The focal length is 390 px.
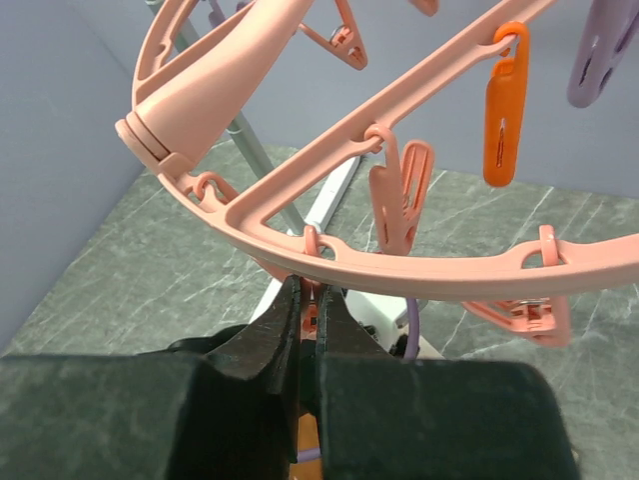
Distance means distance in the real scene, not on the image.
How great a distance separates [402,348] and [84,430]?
35.0 centimetres

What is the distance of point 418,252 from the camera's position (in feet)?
1.807

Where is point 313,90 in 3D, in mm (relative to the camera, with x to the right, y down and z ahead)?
(-22, -228, 607)

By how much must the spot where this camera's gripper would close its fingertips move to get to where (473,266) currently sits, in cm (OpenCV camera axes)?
(4.4, -1.1, -4.5)

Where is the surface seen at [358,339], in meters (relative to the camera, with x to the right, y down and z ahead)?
(0.007, 0.023, 0.087)

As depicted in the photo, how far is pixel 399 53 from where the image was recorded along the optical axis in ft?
1.593

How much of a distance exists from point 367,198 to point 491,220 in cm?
18.8

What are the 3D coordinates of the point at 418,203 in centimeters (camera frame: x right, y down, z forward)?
(3.7, -1.4, 16.0)

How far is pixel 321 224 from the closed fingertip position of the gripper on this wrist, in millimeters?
461

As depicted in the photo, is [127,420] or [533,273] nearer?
[127,420]

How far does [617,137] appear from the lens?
1.461 ft

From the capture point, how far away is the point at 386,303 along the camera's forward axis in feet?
1.183

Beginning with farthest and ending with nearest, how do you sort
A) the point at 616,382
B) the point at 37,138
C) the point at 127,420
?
the point at 37,138
the point at 616,382
the point at 127,420

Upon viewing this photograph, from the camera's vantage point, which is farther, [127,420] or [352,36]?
[352,36]

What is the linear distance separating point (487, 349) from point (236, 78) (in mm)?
423

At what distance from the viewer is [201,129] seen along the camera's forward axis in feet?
0.521

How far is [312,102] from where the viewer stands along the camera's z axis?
0.630m

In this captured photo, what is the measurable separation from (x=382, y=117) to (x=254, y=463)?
11.3cm

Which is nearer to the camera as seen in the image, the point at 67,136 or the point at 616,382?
the point at 616,382

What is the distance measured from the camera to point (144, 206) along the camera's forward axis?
789 millimetres

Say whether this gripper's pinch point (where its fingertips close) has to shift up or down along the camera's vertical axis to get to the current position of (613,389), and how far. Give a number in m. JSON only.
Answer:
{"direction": "down", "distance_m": 0.138}

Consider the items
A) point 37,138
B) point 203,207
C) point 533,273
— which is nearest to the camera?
point 533,273

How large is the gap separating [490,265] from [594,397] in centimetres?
41.1

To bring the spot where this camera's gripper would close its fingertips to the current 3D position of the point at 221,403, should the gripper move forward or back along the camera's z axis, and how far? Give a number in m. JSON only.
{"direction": "back", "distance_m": 0.105}

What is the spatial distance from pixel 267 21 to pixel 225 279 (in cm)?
51.6

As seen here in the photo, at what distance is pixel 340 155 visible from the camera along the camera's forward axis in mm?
137

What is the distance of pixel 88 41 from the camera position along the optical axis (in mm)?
730
